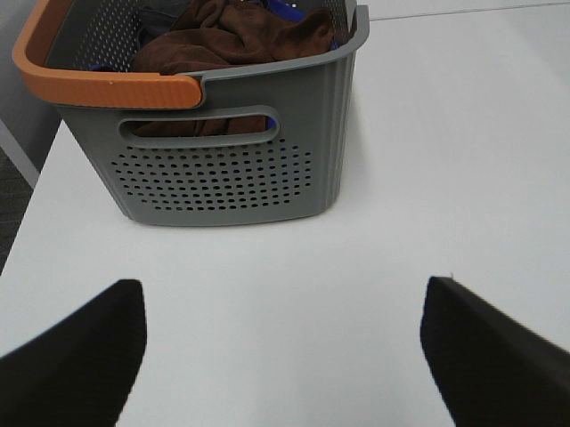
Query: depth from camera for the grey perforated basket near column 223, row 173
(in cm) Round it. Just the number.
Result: 38
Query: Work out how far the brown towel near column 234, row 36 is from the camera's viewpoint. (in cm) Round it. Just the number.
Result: 49
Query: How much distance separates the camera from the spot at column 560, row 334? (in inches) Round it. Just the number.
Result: 14
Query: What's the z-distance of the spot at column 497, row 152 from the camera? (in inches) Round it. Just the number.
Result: 19
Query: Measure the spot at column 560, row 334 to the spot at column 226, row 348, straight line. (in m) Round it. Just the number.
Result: 0.27
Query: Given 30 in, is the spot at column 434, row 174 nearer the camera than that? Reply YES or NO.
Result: YES
